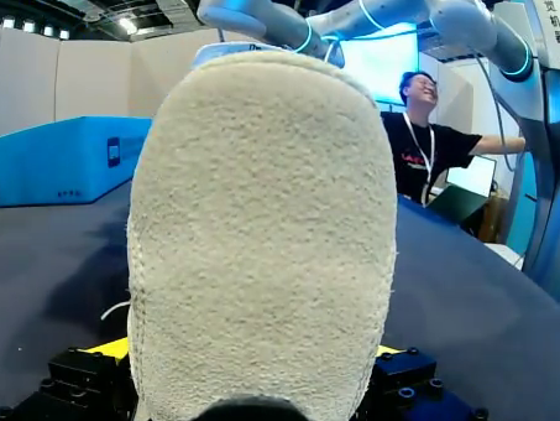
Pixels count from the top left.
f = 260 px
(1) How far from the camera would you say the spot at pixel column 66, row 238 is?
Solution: 8.6 inches
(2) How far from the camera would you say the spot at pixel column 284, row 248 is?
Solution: 2.1 inches
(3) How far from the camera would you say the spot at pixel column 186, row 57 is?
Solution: 81.9 inches
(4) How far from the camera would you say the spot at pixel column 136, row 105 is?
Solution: 86.9 inches
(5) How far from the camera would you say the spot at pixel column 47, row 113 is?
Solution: 60.0 inches
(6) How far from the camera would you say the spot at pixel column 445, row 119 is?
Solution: 84.0 inches
